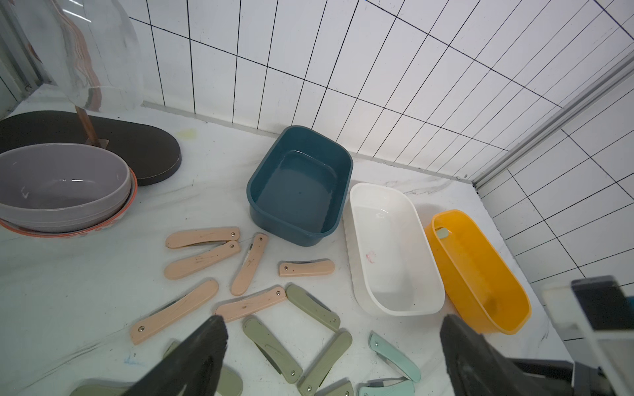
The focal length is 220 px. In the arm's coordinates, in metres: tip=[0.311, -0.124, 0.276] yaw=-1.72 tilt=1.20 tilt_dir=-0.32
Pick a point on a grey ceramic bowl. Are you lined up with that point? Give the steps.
Grey ceramic bowl: pixel (64, 183)
Going straight down, the gripper lands at: (244, 372)
Offset right in the picture ~ -0.264 m
Offset up in the picture ~ 0.172 m
Picture right, in the arm's axes = (cos(yaw), sin(yaw)) = (cos(-1.72), sin(-1.72)) = (-0.149, -0.989)
Picture up, in the arm's axes = (-sin(yaw), cos(yaw)) = (0.989, -0.149)
Move = offset right * picture right + offset up * picture up = -0.264 * (-0.149, -0.989) + 0.172 * (0.989, -0.149) = (0.209, 0.235) m
New position = tip + move = (0.311, -0.124) + (0.209, 0.235) = (0.520, 0.111) m
Distance to move = sqrt(0.209**2 + 0.235**2) = 0.314 m
Lined up (within 0.02 m)? 0.314 >= 0.02, so no
